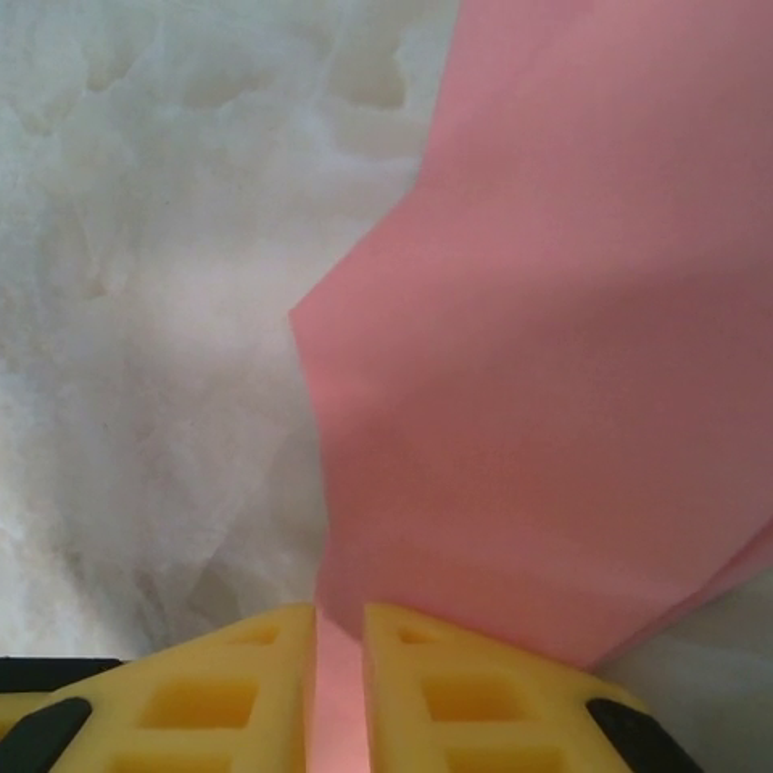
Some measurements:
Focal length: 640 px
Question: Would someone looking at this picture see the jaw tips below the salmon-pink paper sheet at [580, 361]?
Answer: Yes

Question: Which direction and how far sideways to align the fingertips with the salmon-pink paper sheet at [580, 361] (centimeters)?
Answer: Right by 2.7 centimeters

